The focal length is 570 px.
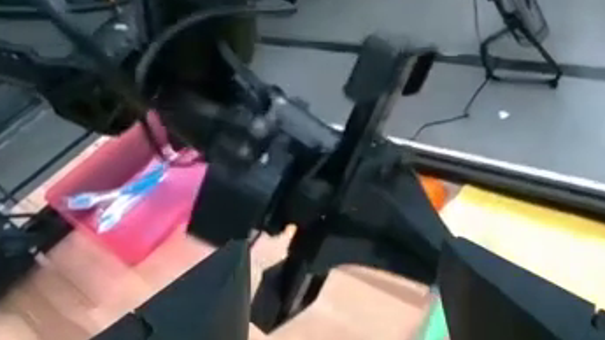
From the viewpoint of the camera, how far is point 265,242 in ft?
2.012

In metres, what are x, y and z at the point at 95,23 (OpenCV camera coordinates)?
(-0.130, -0.092, 0.353)

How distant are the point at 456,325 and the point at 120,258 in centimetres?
62.9

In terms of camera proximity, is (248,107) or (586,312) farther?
(248,107)

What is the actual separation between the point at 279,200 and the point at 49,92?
6.99 inches

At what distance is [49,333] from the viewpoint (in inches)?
24.90

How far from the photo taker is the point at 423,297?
48.6 centimetres

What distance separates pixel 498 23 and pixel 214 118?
7.820 ft

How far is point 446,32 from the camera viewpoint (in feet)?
8.344

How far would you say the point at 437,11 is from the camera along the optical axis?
2725mm

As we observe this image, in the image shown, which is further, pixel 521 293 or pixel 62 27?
pixel 62 27

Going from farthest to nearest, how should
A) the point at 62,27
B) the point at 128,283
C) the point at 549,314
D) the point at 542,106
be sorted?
the point at 542,106, the point at 128,283, the point at 62,27, the point at 549,314

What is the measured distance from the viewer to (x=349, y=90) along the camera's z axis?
269mm

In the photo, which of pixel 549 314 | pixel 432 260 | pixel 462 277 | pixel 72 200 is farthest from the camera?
pixel 72 200

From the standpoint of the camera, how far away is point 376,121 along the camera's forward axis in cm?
27.4

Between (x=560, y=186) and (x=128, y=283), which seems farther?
(x=128, y=283)

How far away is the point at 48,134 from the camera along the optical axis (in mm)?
3390

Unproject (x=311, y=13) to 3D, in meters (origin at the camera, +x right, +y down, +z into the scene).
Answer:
(0.052, -0.916, 3.305)

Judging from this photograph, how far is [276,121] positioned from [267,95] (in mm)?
23

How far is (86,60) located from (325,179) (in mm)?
160

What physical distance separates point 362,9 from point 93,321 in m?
2.704

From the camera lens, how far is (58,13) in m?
0.365

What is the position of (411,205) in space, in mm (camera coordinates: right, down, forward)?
(54, 18, 285)
